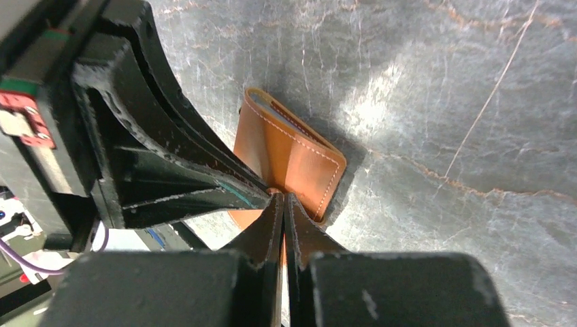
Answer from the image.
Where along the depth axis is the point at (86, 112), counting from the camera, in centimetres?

About 8.9 centimetres from the camera.

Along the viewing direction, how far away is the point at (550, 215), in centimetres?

Looks like 10.6 centimetres.

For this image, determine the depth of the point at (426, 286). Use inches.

I'd estimate 1.2 inches.

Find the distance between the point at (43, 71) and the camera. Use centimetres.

The camera is 7.5 centimetres from the point at (43, 71).

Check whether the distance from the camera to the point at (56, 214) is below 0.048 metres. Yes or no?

no

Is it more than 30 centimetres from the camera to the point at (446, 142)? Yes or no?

no

